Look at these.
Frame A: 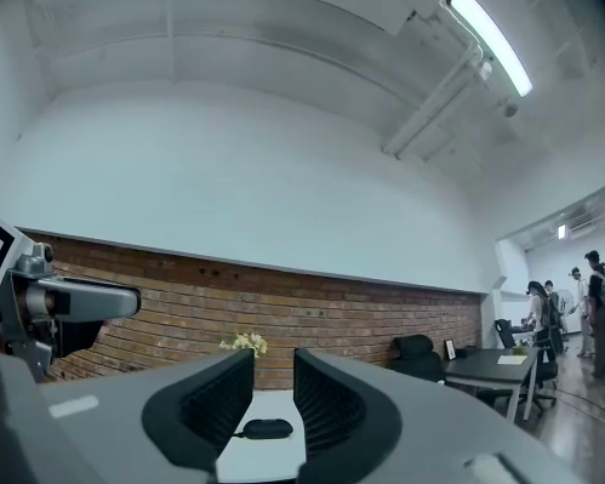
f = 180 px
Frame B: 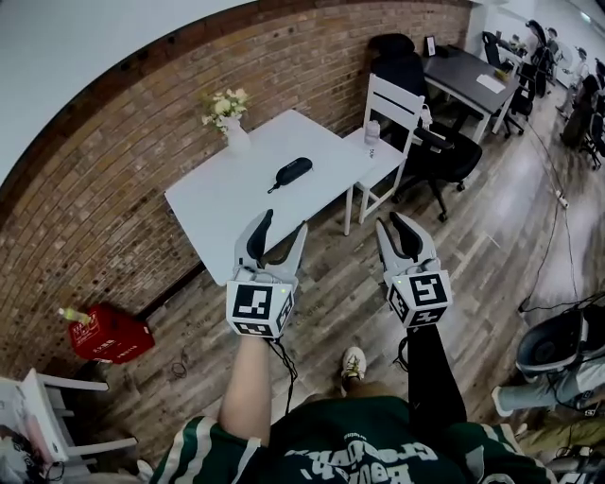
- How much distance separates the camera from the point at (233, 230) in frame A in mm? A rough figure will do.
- 910 mm.
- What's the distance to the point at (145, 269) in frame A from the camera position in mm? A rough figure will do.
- 785 mm.
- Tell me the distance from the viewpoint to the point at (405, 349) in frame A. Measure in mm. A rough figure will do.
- 1078 mm.
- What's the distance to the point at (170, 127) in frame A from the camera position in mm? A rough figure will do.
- 989 mm.
